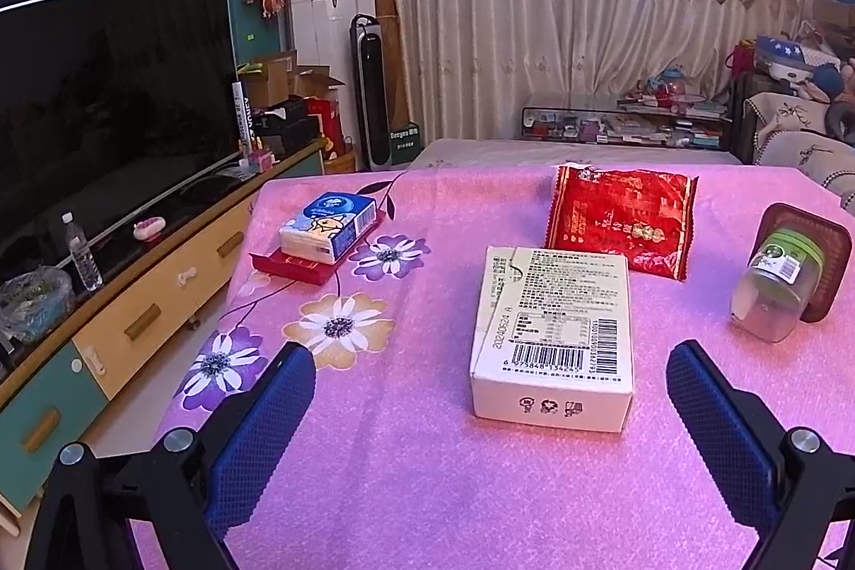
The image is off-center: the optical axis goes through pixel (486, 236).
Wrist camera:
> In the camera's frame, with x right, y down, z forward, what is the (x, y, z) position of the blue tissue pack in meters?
(-0.117, -0.002, 0.309)
